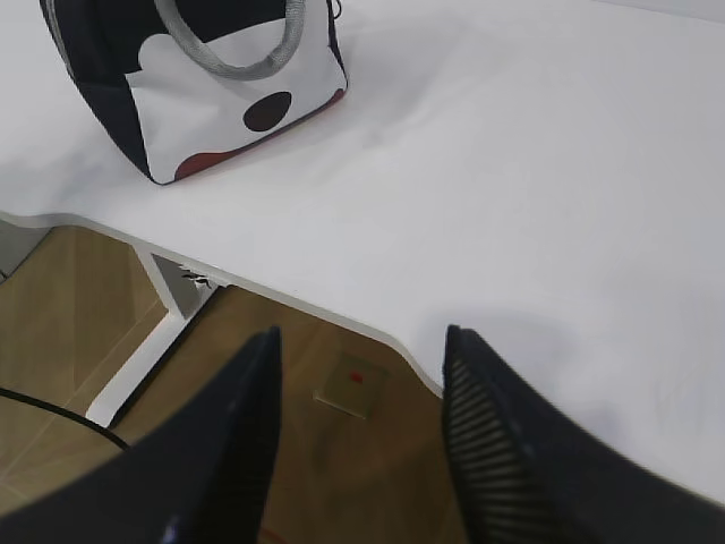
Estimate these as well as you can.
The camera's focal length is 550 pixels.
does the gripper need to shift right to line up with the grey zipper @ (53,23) No.
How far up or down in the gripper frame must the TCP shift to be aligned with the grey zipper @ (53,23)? Up 0.054 meters.
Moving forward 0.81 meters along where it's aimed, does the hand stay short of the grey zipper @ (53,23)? No.
